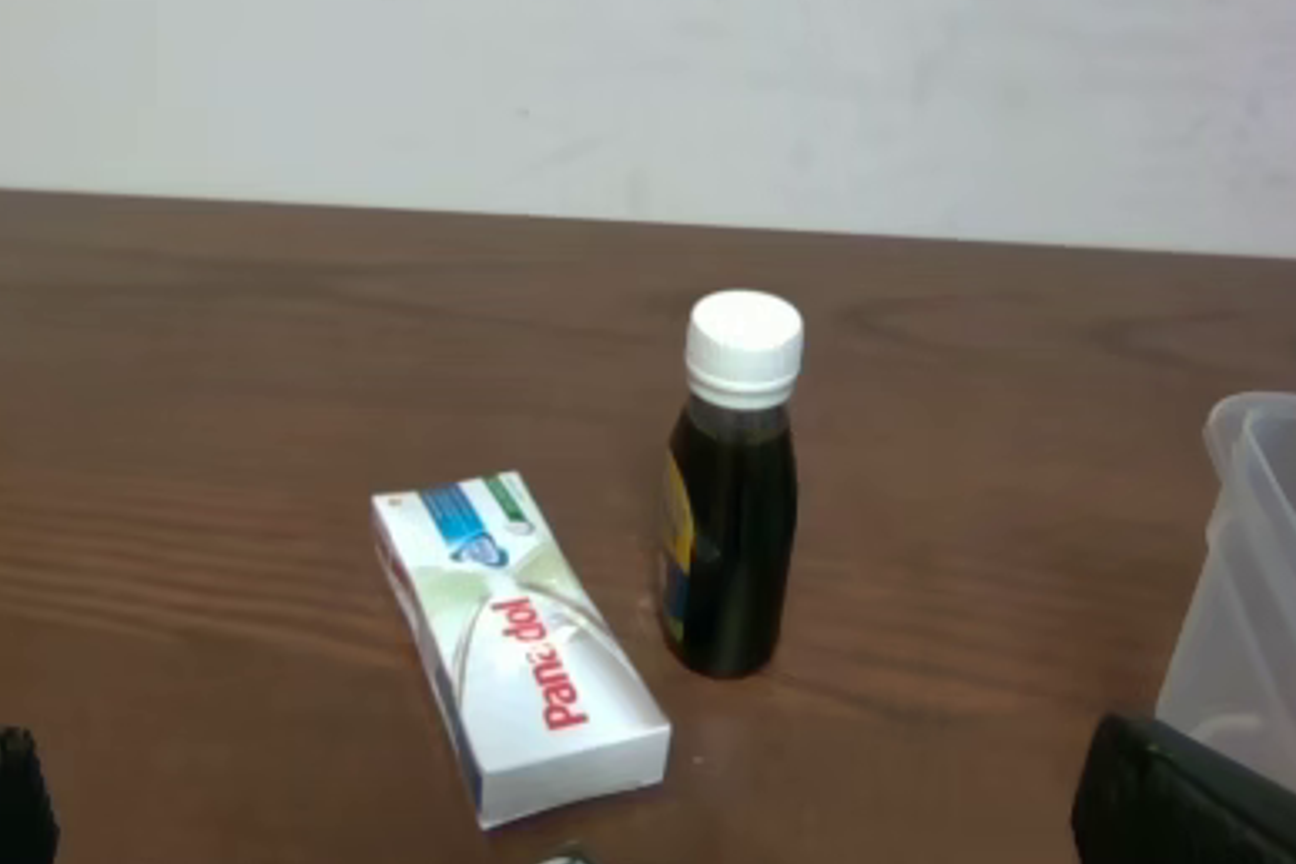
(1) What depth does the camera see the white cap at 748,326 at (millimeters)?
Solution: 276
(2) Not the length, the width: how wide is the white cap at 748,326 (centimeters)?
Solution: 2.8
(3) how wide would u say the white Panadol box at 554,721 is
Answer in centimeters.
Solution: 4.9
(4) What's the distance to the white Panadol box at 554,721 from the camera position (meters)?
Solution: 0.273
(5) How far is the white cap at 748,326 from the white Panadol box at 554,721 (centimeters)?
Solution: 11.1
